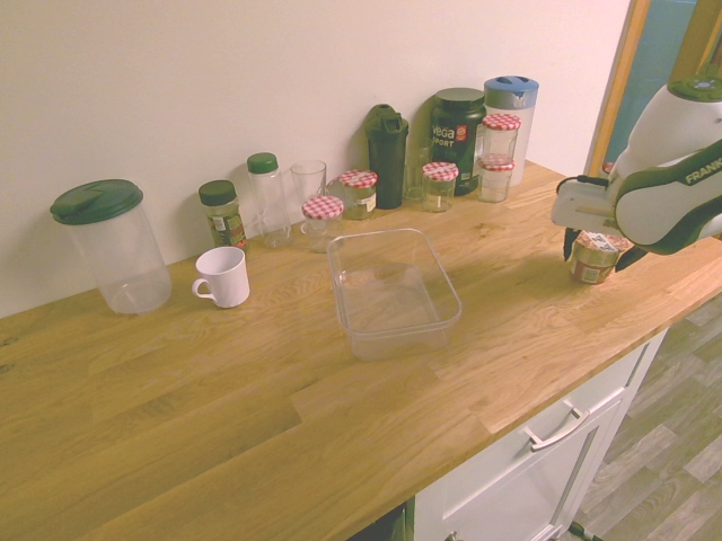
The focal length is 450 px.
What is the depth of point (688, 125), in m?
0.503
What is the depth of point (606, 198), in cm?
64.7
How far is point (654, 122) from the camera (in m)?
0.527
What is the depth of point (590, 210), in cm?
67.5
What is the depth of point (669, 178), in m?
0.455
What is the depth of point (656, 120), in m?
0.525
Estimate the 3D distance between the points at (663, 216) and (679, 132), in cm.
12.2
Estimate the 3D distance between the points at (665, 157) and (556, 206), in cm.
16.8
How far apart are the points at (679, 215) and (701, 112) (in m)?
0.132
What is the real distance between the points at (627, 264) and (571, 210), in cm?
15.7
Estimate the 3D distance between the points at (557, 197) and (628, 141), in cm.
13.2
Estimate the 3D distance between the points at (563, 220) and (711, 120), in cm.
24.1
